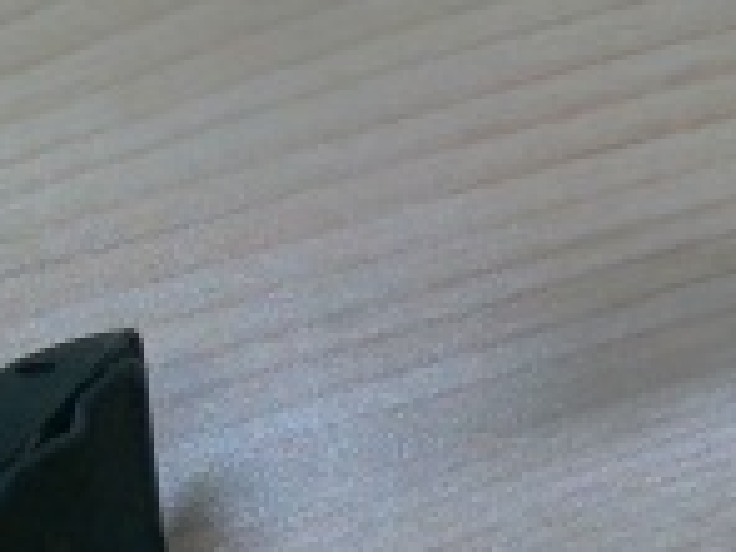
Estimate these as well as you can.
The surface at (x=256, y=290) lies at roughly 12 cm from the camera.
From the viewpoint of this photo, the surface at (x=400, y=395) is 11 cm away.
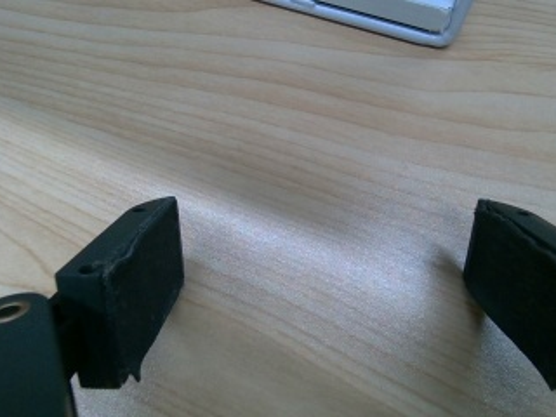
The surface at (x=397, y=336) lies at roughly 9 cm from the camera.
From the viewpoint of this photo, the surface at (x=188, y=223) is 11 cm away.
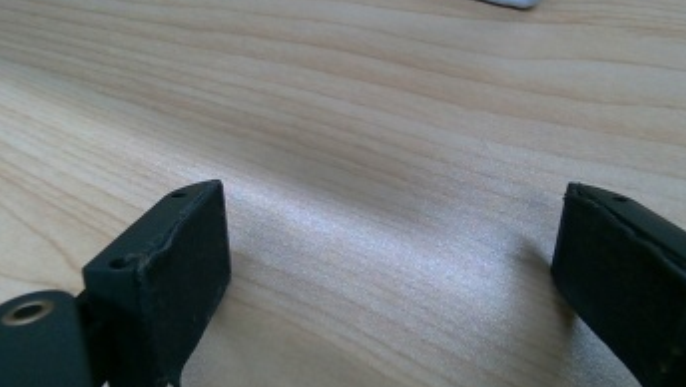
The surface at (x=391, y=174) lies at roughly 11 cm from the camera.
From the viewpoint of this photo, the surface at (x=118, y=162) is 12 cm away.
